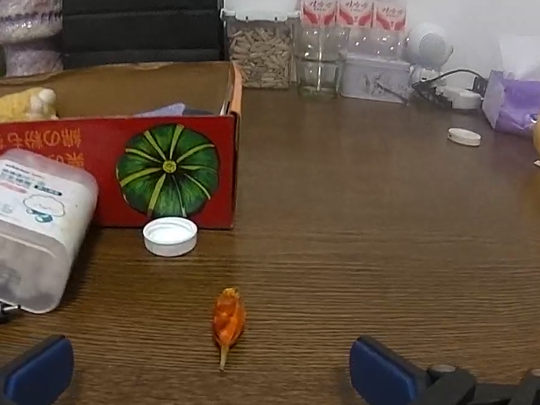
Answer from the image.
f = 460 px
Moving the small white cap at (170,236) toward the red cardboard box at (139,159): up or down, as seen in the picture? Up
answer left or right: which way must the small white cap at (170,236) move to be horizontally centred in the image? Right
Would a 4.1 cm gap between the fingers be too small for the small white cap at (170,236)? No
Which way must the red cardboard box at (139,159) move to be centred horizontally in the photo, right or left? Right
